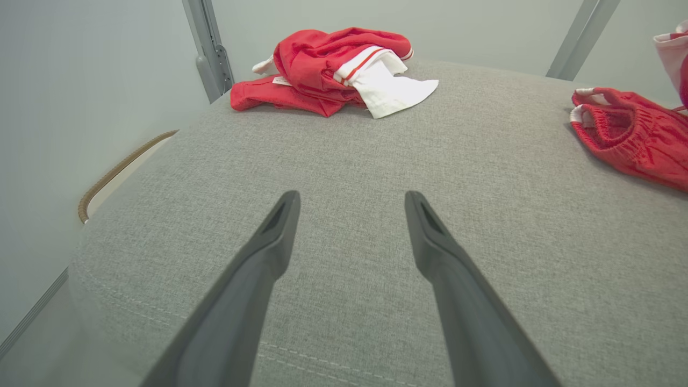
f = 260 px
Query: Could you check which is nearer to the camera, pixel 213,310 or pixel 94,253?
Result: pixel 213,310
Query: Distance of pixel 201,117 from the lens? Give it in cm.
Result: about 32.3 cm
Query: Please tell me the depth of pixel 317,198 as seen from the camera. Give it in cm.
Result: about 21.8 cm
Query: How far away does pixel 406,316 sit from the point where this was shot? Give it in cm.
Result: about 16.8 cm
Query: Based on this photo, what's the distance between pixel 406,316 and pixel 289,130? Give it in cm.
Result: about 20.5 cm
